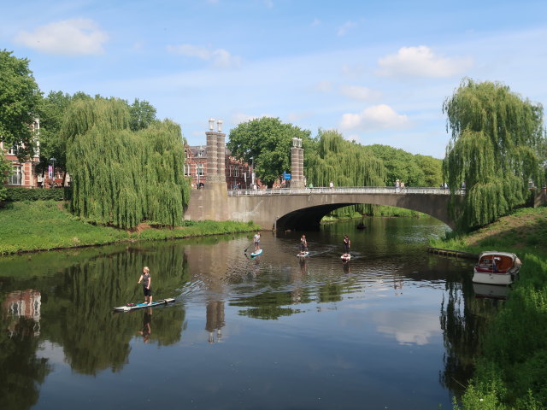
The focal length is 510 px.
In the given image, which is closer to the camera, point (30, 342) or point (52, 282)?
point (30, 342)

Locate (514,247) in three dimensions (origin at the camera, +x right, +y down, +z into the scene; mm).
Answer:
(16798, 2954, 35375)

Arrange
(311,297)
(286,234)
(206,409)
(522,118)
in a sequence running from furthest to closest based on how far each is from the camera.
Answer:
(286,234) → (522,118) → (311,297) → (206,409)

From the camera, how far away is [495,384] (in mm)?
12359

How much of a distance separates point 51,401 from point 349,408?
25.7 feet

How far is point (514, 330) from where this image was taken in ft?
50.9

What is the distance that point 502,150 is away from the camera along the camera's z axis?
39.2 metres

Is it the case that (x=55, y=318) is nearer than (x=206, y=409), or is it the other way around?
(x=206, y=409)

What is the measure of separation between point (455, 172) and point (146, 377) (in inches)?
1257

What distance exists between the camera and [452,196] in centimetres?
4178

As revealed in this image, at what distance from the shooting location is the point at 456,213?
4306cm

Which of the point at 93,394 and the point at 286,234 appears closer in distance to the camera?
the point at 93,394

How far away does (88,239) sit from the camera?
44.1m

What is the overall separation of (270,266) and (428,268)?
10828 millimetres

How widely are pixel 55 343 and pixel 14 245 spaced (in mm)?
24128

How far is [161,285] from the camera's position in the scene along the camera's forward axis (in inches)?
1113

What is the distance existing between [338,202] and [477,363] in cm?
4306

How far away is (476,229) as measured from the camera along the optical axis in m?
40.9

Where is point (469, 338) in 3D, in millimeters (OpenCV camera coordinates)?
(7186, 4900, 18562)

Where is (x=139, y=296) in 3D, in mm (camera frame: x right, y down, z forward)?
(-6707, 4607, 25406)

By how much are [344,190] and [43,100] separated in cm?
3436

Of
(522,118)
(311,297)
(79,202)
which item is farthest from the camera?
(79,202)

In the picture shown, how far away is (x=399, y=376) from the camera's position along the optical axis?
588 inches
